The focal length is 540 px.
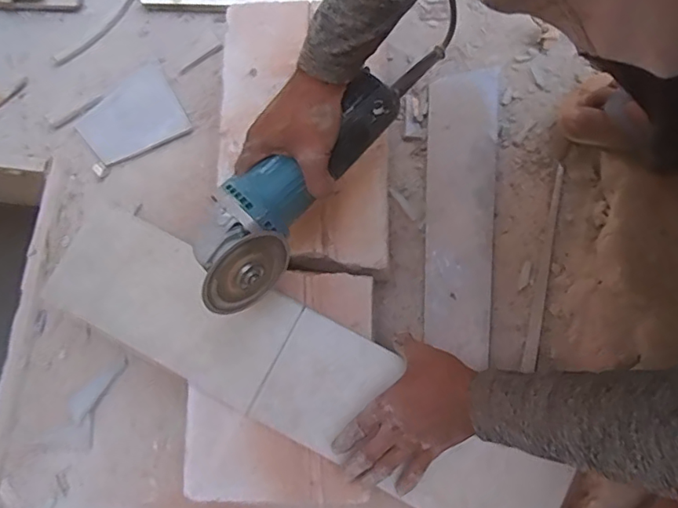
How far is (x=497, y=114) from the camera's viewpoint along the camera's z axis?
68.9cm

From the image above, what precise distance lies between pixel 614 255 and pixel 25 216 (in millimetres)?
1233

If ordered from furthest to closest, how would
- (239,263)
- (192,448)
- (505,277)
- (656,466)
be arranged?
1. (505,277)
2. (192,448)
3. (239,263)
4. (656,466)

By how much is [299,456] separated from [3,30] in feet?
2.29

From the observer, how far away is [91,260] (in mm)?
625

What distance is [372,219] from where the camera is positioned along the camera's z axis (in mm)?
624

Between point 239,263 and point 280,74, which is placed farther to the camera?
point 280,74

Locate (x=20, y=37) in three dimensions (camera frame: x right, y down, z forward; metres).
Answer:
(-0.434, -0.297, 0.781)

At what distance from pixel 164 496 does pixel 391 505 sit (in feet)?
0.88

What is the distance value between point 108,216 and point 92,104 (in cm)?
20.4

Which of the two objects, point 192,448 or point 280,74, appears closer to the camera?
point 192,448

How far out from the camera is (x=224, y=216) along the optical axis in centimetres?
49.0

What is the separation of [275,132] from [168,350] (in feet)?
0.93

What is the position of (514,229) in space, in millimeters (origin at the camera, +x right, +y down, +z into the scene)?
(217, -31, 658)

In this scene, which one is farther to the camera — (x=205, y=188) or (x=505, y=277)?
(x=205, y=188)

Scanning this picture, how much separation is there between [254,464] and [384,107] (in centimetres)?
39.3

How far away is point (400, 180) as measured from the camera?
2.287ft

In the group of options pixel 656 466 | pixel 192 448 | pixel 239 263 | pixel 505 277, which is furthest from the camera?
pixel 505 277

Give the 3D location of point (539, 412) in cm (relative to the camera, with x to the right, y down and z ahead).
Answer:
(14.5, 11.5, 38.3)

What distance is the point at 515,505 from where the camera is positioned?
534 mm

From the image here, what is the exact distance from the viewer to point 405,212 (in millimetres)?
691

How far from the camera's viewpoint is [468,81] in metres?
0.70

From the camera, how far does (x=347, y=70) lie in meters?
0.46
